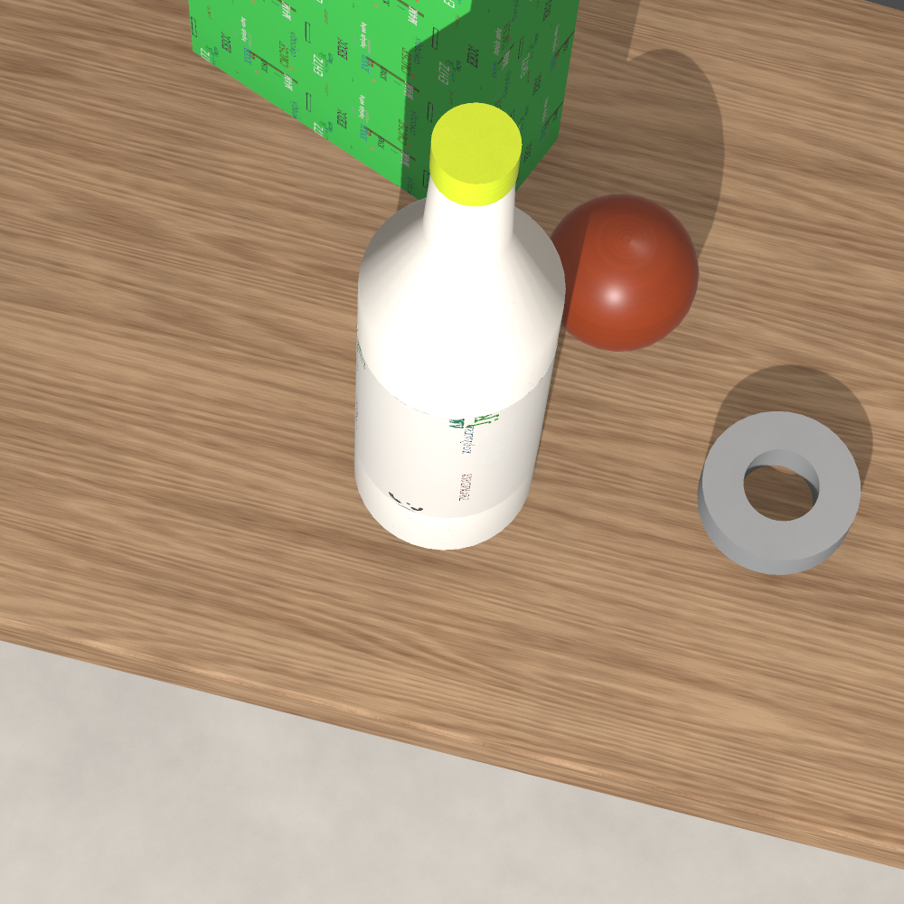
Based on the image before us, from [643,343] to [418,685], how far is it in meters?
0.17

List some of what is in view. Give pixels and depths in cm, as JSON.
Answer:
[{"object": "bottle", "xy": [456, 343], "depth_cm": 106.4}]

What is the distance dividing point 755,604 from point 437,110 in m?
0.24

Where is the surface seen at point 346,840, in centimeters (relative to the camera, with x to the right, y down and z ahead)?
(-6.7, 24.8, 191.0)

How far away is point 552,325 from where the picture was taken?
108.4 centimetres

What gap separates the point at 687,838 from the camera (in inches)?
75.54

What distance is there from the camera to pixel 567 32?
4.006 ft

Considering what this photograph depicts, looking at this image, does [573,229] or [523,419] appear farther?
[573,229]

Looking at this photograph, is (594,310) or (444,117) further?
(594,310)

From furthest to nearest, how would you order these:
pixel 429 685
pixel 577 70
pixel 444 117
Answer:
1. pixel 577 70
2. pixel 429 685
3. pixel 444 117

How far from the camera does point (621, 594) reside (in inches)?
49.10

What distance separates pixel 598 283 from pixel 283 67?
0.17 meters

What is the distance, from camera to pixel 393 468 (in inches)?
46.52

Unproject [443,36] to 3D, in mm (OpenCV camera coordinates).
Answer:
(-3, -162, 1163)

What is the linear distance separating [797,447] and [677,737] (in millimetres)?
133

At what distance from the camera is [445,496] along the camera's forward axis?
3.905 ft

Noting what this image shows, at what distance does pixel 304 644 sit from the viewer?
123.4 centimetres

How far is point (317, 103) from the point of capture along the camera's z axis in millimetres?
1291
